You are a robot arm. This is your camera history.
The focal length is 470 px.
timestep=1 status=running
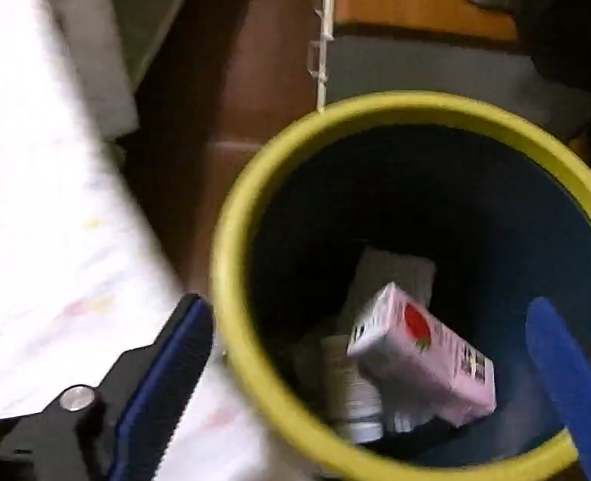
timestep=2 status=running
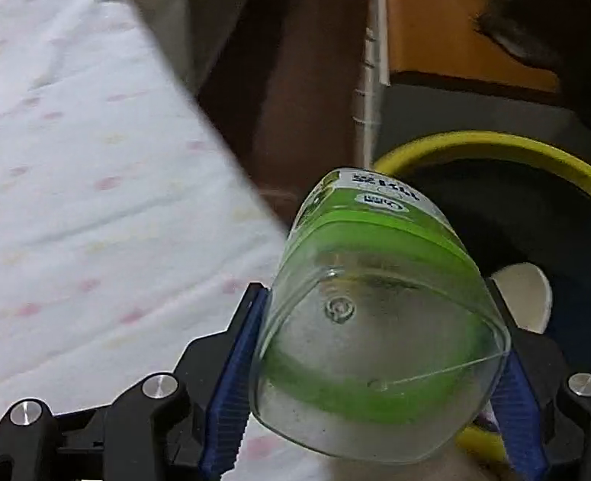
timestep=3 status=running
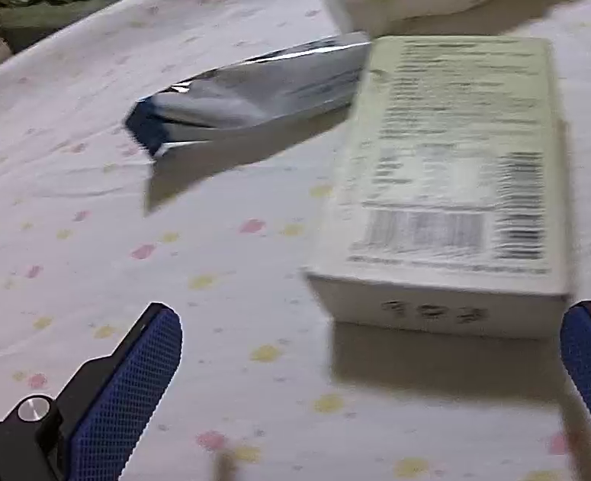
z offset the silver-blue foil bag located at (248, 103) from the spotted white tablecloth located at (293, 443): 73 mm
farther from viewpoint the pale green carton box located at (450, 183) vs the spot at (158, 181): The spot at (158, 181)
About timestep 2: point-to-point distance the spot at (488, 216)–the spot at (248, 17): 1804 mm
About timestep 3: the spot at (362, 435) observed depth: 129 mm
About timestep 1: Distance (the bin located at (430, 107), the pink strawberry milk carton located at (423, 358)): 163 mm
